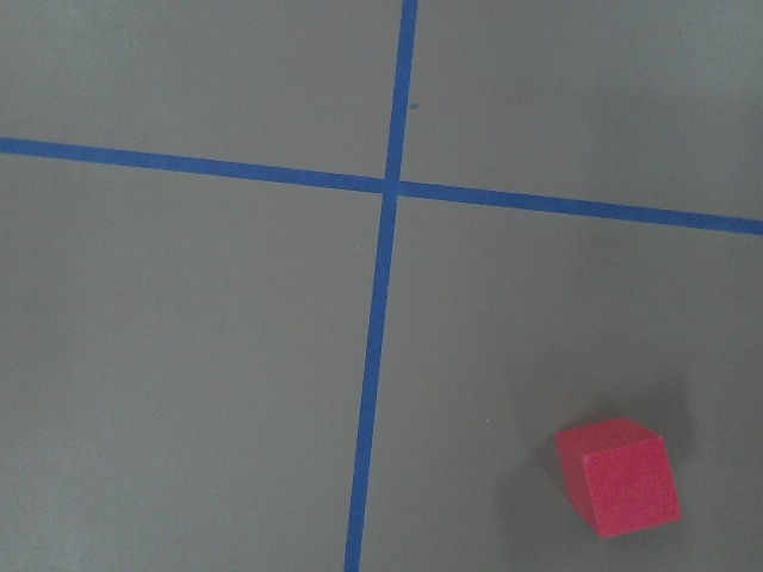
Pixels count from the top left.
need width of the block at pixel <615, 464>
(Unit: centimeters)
6.2 cm
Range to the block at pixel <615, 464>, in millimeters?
314 mm
